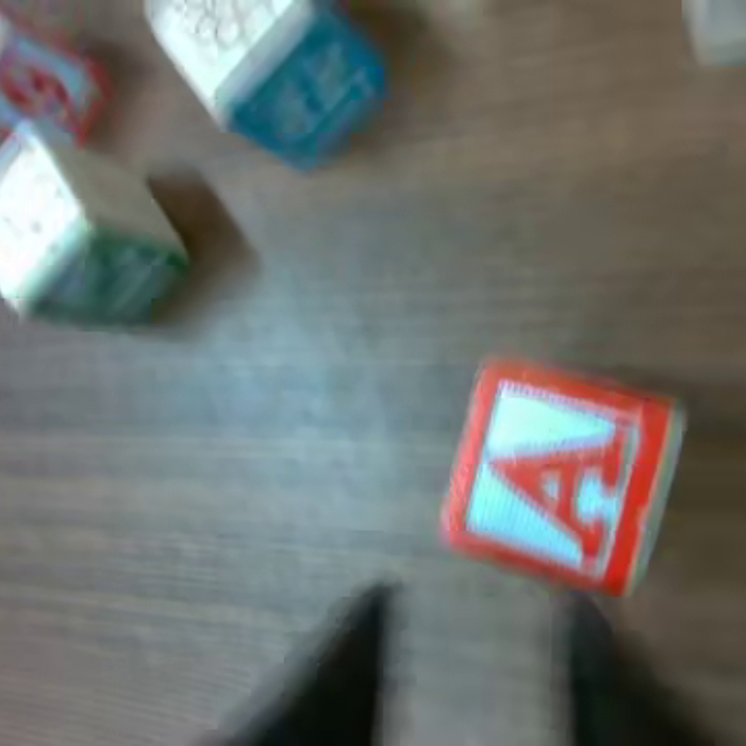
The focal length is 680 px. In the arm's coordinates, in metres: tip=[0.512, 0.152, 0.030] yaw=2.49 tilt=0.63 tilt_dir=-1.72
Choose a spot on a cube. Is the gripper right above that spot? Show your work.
Cube: at (572, 438)
Spot straight below the gripper: (539, 571)
Offset right in the picture ≈ 0.013 m
Offset up in the picture ≈ 0.026 m
Picture right, in the arm's axes = (cos(yaw), sin(yaw)) = (cos(2.49), sin(2.49)) = (-0.795, 0.606)
Picture up, in the arm's axes = (-sin(yaw), cos(yaw)) = (-0.606, -0.795)
Move = offset right × picture right + offset up × picture up = 0.013 × (-0.795, 0.606) + 0.026 × (-0.606, -0.795) = (-0.026, -0.013) m
Target = tip + move = (0.512, 0.152) + (-0.026, -0.013) = (0.486, 0.139) m
Distance to move = √((-0.026)² + (-0.013)²) = 0.029 m
Lined up (within 0.02 m)? 0.029 ≥ 0.02, so no
